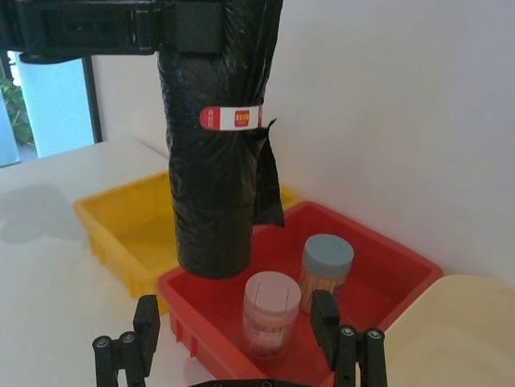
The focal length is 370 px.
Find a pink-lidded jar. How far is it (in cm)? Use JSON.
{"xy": [271, 293], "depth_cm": 32.2}
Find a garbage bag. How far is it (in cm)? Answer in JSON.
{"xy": [224, 185], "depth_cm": 17.6}
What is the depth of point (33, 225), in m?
0.53
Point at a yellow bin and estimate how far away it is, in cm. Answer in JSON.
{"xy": [127, 220], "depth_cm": 51.5}
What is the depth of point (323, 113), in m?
0.44
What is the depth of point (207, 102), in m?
0.16
